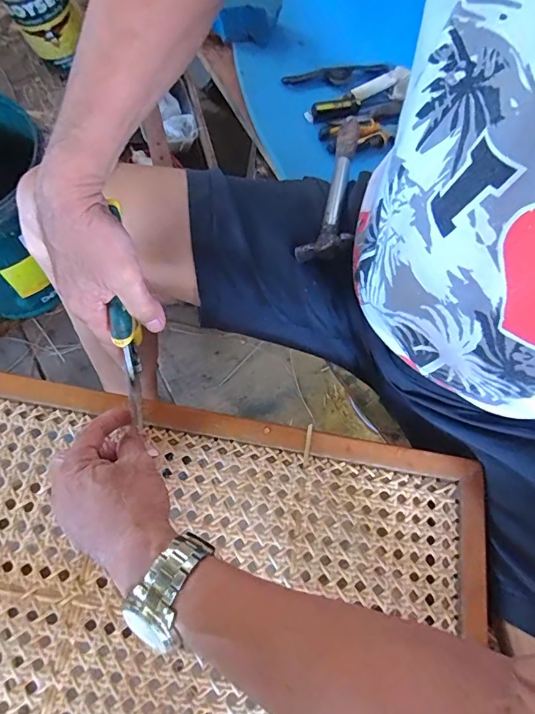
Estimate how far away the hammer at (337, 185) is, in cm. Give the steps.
Edge pixels: (355, 117), (303, 262)
Real size parallel to the image plane: about 17.1 cm
Size in pixels = sqrt((355 - 303)^2 + (262 - 117)^2) = 154 px
Focal length: about 460 px
Depth = focal length * real size / size in pixels = 460 * 17.1 / 154 = 51.1 cm
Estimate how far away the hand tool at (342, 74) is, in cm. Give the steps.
Edge pixels: (281, 82), (388, 70)
Real size parallel to the image plane: about 18.5 cm
Size in pixels = sqrt((388 - 281)^2 + (82 - 70)^2) = 108 px
Depth = focal length * real size / size in pixels = 460 * 18.5 / 108 = 78.8 cm
